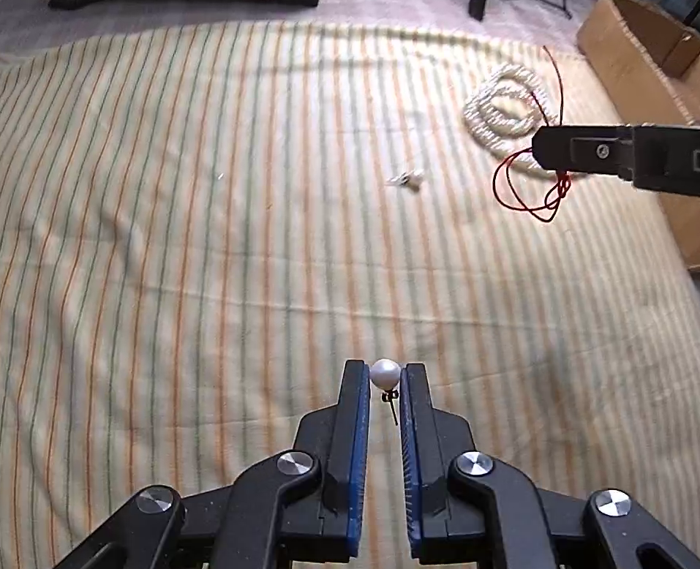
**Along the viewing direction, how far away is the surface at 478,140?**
10.1 inches

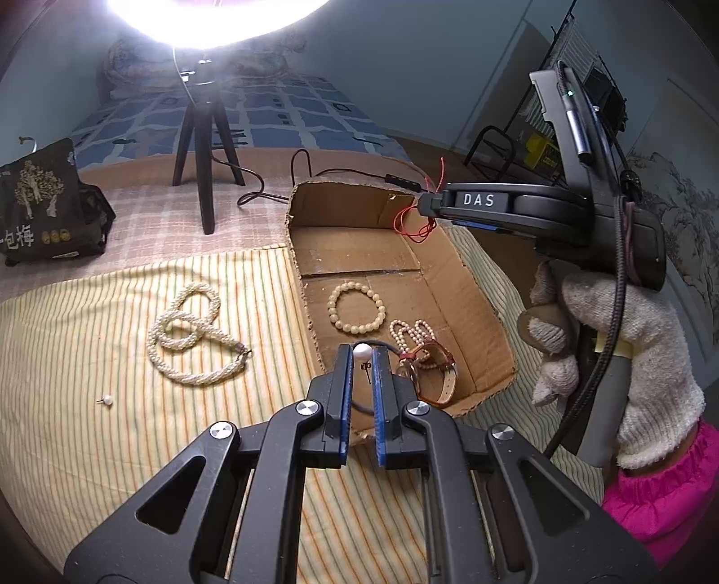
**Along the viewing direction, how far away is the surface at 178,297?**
8.7 inches

